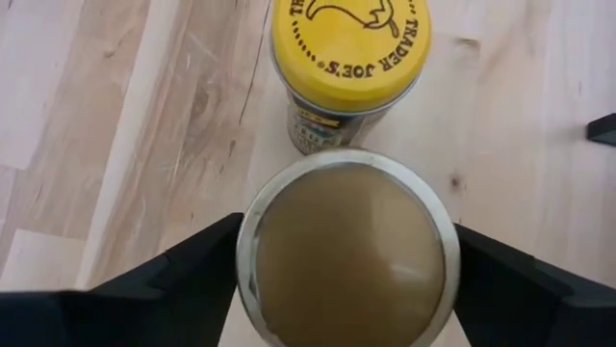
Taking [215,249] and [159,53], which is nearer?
[215,249]

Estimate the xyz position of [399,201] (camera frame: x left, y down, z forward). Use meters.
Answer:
(-0.023, 0.006, 0.079)

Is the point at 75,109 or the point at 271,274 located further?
the point at 75,109

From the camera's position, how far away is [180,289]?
0.206ft

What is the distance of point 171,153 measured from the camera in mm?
195

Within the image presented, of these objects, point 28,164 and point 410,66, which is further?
point 28,164

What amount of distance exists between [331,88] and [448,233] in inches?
1.97

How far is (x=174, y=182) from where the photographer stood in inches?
7.60

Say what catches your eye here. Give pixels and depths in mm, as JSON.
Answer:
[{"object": "tan jar", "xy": [347, 253], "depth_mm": 77}]

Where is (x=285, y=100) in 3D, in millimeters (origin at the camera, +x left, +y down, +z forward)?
(16, -48, 200)

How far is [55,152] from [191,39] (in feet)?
0.37

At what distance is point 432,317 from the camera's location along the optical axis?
0.253 ft

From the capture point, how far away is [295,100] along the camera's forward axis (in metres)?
0.11

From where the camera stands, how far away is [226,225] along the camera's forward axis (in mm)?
95

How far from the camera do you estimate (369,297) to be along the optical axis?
76 mm

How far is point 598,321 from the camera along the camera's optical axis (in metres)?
0.05

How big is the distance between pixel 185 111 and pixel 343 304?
167 millimetres

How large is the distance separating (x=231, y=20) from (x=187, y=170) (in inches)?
4.07
